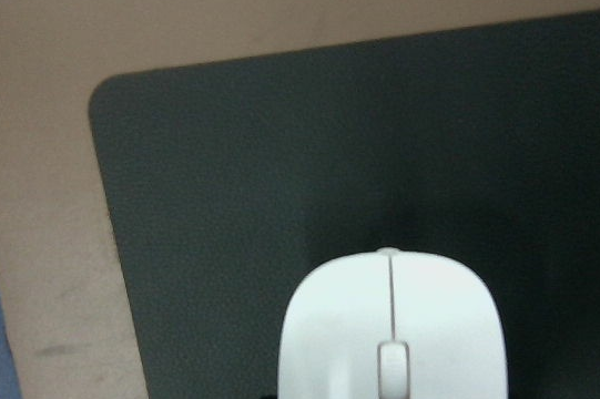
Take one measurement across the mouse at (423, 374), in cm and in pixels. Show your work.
Real size ~ 5.7 cm
Opposite edges: (278, 374), (506, 374)
Size in the image = 506 - 278 = 228 px
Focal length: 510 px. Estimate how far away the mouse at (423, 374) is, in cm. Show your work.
Depth = focal length * real size / size in the image = 510 * 5.7 / 228 = 12.8 cm
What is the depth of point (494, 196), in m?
0.157
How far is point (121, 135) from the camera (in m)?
0.156
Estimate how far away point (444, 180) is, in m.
0.157
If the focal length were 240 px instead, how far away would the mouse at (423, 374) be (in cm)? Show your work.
Depth = focal length * real size / size in the image = 240 * 5.7 / 228 = 6.0 cm
